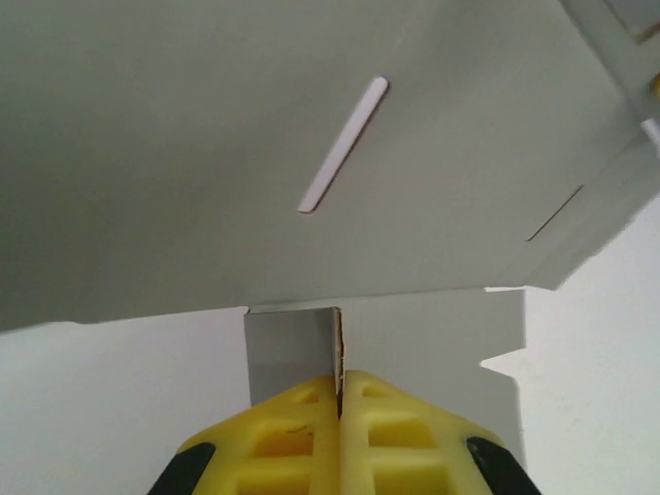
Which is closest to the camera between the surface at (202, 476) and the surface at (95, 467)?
surface at (202, 476)
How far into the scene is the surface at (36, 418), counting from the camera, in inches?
10.0
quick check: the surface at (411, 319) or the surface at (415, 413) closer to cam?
surface at (415, 413)
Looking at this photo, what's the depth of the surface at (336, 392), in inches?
3.2
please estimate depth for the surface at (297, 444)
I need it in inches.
2.8
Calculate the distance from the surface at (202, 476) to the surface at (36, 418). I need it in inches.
10.6
